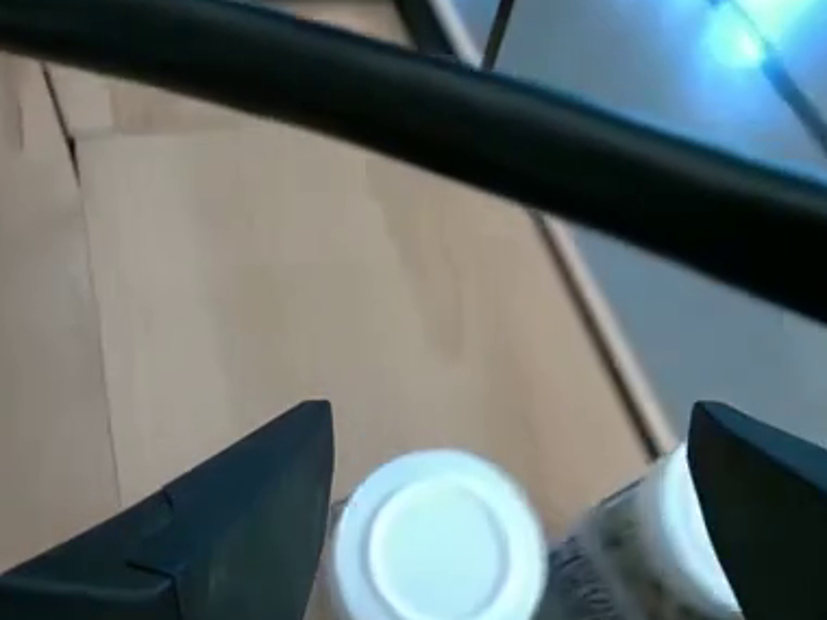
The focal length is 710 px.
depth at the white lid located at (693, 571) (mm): 156
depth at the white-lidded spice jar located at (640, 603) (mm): 176
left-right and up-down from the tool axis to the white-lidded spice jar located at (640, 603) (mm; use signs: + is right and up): 38, -75
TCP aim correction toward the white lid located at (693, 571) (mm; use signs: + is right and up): 44, -53
